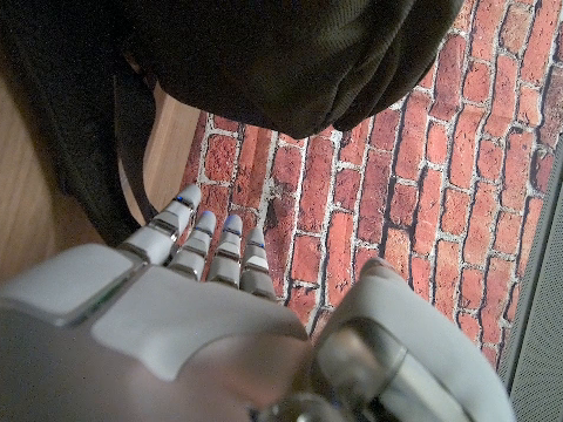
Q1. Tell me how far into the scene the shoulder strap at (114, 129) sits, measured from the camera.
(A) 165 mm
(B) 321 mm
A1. A

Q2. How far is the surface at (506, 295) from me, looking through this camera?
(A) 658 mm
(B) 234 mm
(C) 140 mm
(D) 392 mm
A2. A

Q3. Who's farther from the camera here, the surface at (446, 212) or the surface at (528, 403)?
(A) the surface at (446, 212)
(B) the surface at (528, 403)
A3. B

